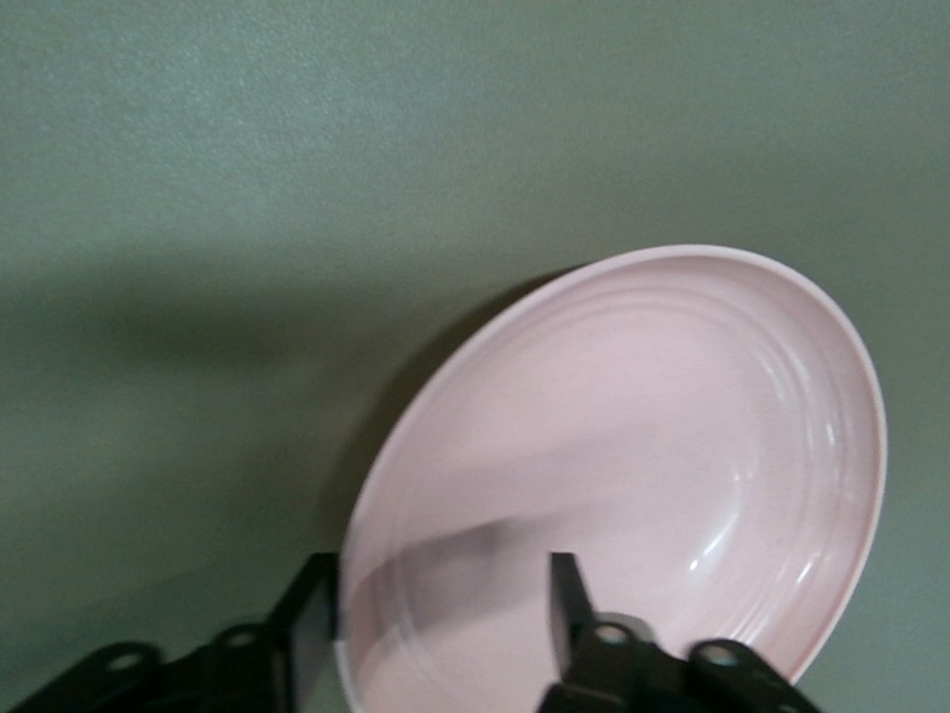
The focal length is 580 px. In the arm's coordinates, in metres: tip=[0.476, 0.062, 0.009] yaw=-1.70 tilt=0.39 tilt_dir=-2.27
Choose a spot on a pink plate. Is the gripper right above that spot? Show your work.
Pink plate: at (668, 419)
Spot straight below the gripper: (440, 574)
Gap right in the picture ≈ 0.075 m
Gap up in the picture ≈ 0.037 m
Picture right, in the arm's axes = (cos(yaw), sin(yaw)) = (cos(-1.70), sin(-1.70)) = (-0.129, -0.992)
Picture up, in the arm's axes = (-sin(yaw), cos(yaw)) = (0.992, -0.129)
Move = gap right × picture right + gap up × picture up = 0.075 × (-0.129, -0.992) + 0.037 × (0.992, -0.129) = (0.027, -0.079) m
Target = tip + move = (0.476, 0.062) + (0.027, -0.079) = (0.503, -0.017) m
Distance to move = √(0.027² + (-0.079)²) = 0.083 m
Lined up (within 0.02 m)? 0.083 ≥ 0.02, so no
